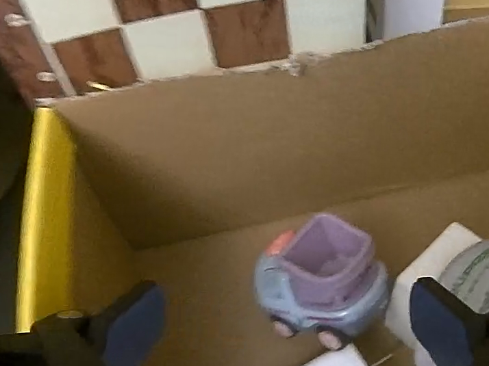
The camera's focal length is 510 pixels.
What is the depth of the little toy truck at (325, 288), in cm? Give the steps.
Actual span ≈ 5.2 cm
Edge pixels: (291, 232), (355, 336)
Apparent span = √((355 − 291)² + (336 − 232)²) = 122 px
Depth = focal length × actual span / apparent span = 510 × 5.2 / 122 = 21.7 cm
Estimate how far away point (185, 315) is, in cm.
25.1
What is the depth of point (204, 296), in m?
0.257
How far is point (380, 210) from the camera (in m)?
0.279
